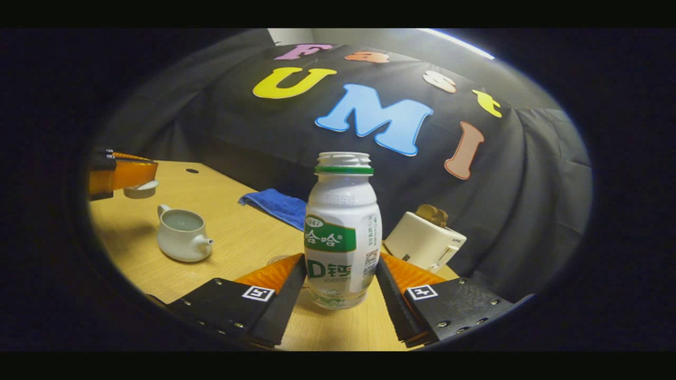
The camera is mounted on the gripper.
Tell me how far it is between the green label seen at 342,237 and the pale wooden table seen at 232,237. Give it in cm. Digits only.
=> 20.3
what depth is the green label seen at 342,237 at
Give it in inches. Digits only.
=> 4.1
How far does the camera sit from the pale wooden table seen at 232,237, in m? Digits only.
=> 0.227
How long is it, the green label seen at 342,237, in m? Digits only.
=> 0.034
